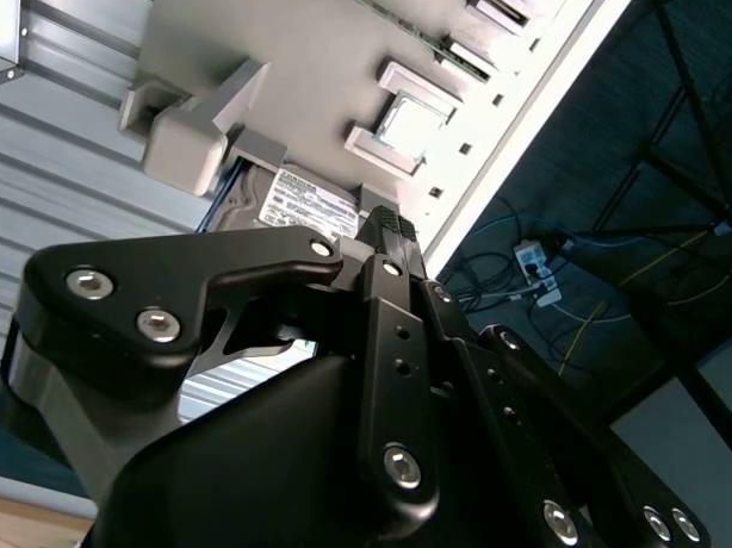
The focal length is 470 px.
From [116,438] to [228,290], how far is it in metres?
0.033

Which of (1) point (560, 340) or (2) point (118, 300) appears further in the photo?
(1) point (560, 340)

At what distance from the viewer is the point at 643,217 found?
129.1cm

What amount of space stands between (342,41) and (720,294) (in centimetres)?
162.6

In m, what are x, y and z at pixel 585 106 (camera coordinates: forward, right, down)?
(1.124, 0.527, -0.402)

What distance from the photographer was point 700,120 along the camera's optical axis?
944 mm

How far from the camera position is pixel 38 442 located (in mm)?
81

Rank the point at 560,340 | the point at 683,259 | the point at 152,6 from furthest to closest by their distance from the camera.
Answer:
1. the point at 560,340
2. the point at 683,259
3. the point at 152,6

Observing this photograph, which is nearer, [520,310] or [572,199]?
[572,199]

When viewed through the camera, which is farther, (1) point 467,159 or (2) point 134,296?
(1) point 467,159

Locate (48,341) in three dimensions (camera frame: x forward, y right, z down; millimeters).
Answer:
(68, -46, 10)

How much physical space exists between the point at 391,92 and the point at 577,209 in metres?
1.122

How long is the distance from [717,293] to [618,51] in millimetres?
864

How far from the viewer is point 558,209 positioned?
1279 mm

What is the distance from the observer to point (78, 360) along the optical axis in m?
0.068

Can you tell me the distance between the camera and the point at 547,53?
30.9 cm

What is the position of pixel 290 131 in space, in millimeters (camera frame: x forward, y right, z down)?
(331, -53, -100)

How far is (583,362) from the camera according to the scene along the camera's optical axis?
5.307 ft

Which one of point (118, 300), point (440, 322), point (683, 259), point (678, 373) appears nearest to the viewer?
point (118, 300)

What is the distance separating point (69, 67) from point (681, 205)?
4.678ft

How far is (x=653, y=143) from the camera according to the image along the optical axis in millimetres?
1168

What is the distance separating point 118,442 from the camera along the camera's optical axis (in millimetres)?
64

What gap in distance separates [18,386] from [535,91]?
13.35 inches
